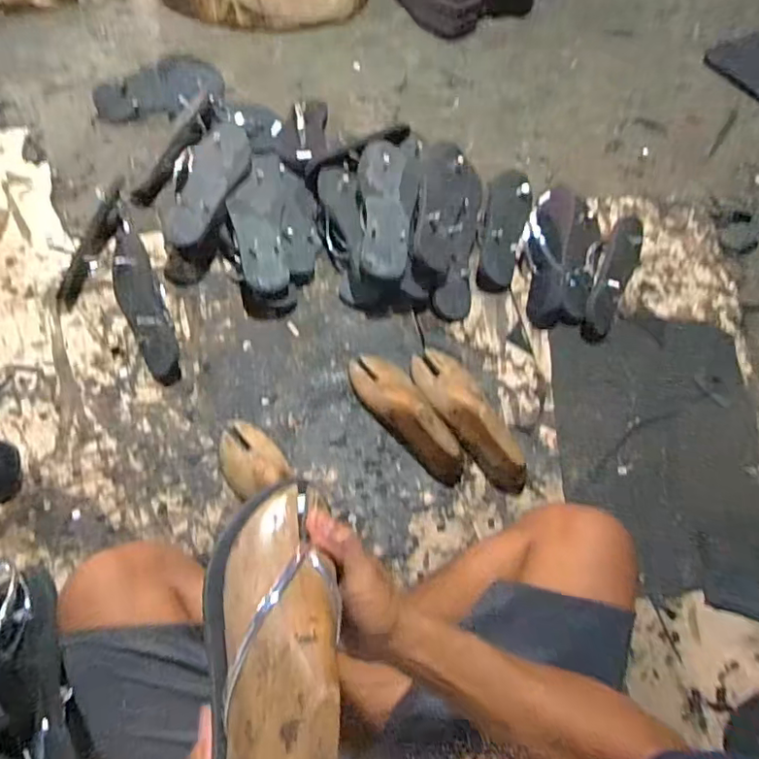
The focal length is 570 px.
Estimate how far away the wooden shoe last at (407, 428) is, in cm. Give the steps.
Edges: (350, 359), (460, 479)
Physical span ≈ 24.1 cm
Span in pixels = √((460 − 350)² + (479 − 359)²) = 163 px
Depth = focal length × physical span / span in pixels = 570 × 24.1 / 163 = 84.3 cm
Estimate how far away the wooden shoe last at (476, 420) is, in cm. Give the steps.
Edges: (423, 352), (523, 488)
Physical span ≈ 24.7 cm
Span in pixels = √((523 − 423)² + (488 − 352)²) = 169 px
Depth = focal length × physical span / span in pixels = 570 × 24.7 / 169 = 83.3 cm
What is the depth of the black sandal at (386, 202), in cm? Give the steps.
Edges: (381, 140), (385, 281)
Physical span ≈ 22.8 cm
Span in pixels = √((385 − 381)² + (281 − 140)²) = 141 px
Depth = focal length × physical span / span in pixels = 570 × 22.8 / 141 = 92.2 cm
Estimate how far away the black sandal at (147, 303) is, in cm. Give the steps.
Edges: (118, 229), (178, 381)
Physical span ≈ 26.1 cm
Span in pixels = √((178 − 118)² + (381 − 229)²) = 163 px
Depth = focal length × physical span / span in pixels = 570 × 26.1 / 163 = 91.3 cm
